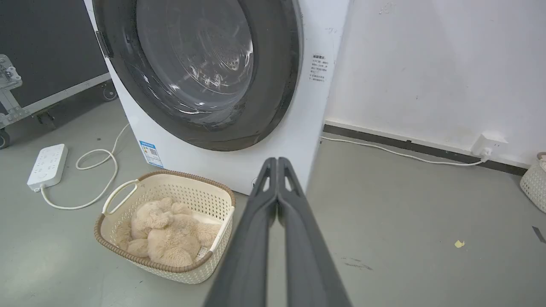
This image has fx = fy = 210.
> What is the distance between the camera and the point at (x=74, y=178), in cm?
Approximately 76.4 centimeters
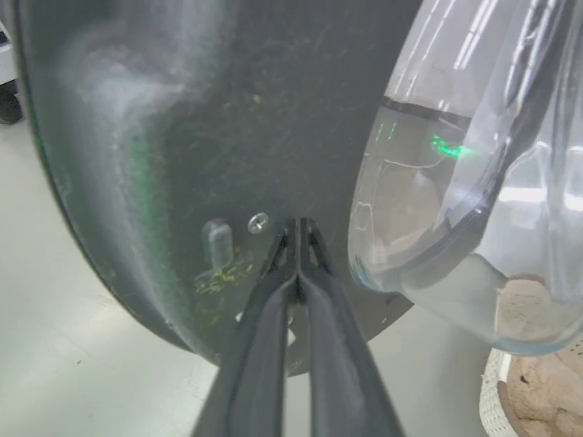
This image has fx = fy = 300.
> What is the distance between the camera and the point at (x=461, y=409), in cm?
Approximately 46.9 centimeters
